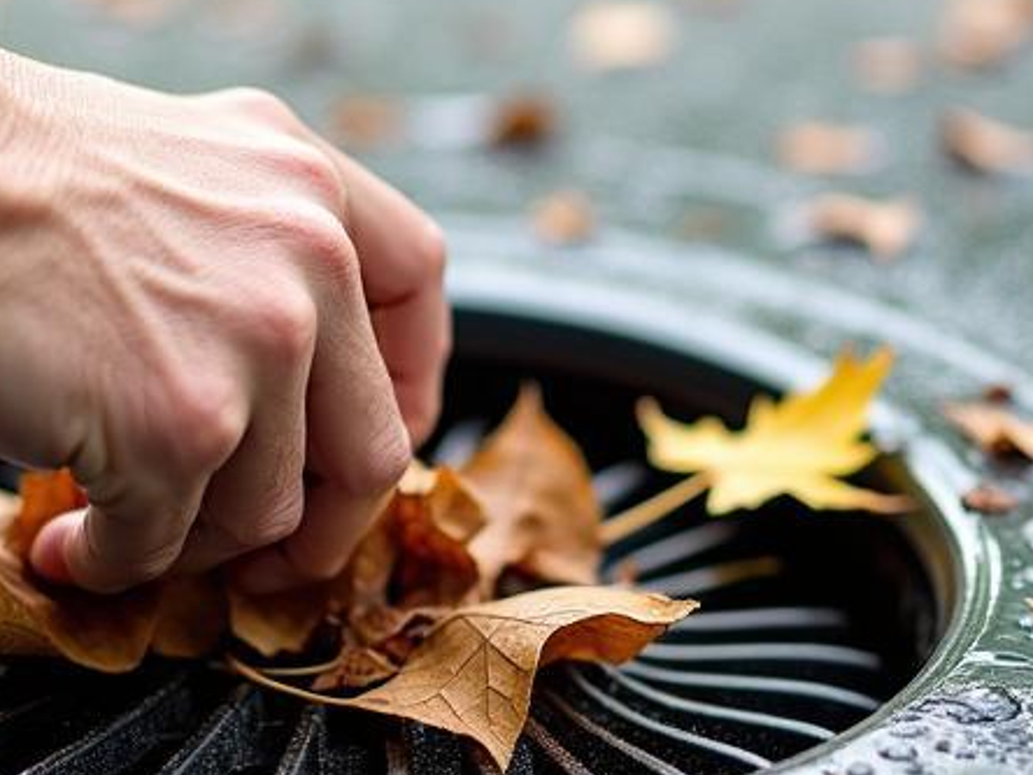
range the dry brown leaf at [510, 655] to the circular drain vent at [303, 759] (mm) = 38
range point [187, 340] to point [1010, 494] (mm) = 180
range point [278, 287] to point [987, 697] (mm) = 132
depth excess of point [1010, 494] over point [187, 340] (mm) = 110
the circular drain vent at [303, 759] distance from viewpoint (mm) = 606
